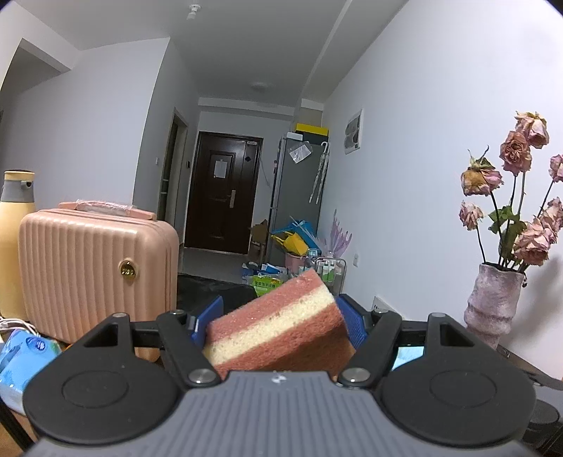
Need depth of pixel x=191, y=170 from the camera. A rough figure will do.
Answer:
15 feet.
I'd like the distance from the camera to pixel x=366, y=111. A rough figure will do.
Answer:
6 feet.
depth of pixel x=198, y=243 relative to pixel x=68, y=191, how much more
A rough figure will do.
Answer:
8 feet.
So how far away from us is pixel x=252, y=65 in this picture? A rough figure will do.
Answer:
9 feet.
